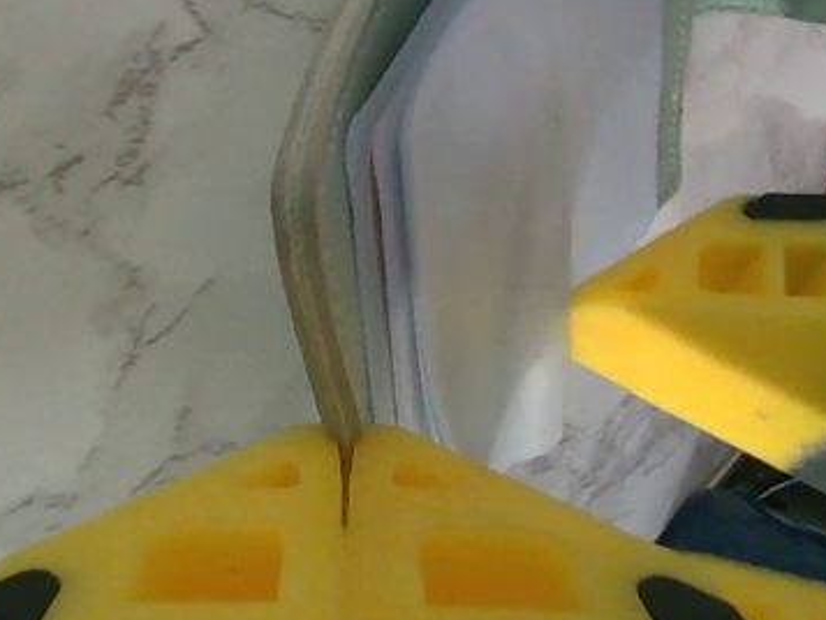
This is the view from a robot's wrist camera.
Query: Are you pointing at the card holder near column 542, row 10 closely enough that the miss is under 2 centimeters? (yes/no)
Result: No
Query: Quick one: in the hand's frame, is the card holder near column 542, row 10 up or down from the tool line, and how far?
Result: Up: 2.8 centimeters
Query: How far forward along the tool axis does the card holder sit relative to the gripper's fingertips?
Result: 7.3 centimeters
